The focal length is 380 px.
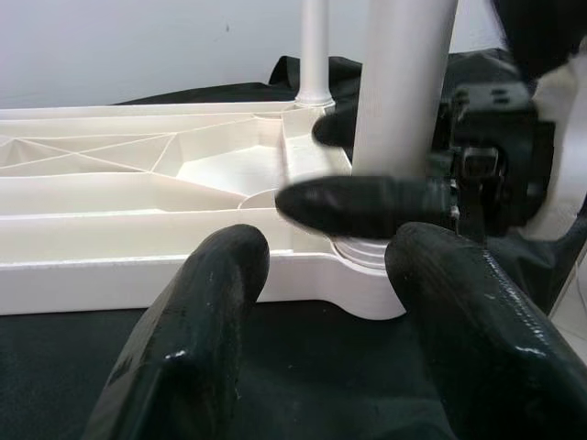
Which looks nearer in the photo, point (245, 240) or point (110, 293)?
point (245, 240)

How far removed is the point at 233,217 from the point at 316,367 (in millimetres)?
89

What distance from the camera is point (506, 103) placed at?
135mm

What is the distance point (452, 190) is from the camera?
0.447ft

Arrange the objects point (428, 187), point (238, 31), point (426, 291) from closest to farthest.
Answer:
point (426, 291) < point (428, 187) < point (238, 31)

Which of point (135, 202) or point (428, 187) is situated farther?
point (135, 202)

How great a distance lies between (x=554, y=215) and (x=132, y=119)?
373 millimetres

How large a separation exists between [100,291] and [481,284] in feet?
0.633

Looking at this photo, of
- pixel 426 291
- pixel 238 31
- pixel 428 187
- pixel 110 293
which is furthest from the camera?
pixel 238 31

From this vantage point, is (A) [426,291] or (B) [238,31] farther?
(B) [238,31]

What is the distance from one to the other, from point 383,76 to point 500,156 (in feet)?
0.174

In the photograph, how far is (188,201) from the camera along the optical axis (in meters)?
0.237

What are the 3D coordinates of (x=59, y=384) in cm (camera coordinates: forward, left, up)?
(16.8, 10.7, -7.2)

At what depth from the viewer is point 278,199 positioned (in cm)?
15.9

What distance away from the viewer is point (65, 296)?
19.7 centimetres

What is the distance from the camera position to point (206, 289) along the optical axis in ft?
0.215

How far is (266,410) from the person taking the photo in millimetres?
161

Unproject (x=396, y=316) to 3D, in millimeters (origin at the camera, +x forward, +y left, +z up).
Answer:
(202, -53, -51)

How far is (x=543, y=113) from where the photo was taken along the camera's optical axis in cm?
12.7

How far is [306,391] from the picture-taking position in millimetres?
168

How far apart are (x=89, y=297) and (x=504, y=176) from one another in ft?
0.669

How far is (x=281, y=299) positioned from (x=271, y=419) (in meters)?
0.068

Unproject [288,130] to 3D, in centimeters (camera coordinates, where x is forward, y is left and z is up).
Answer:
(32.1, 0.8, 7.8)
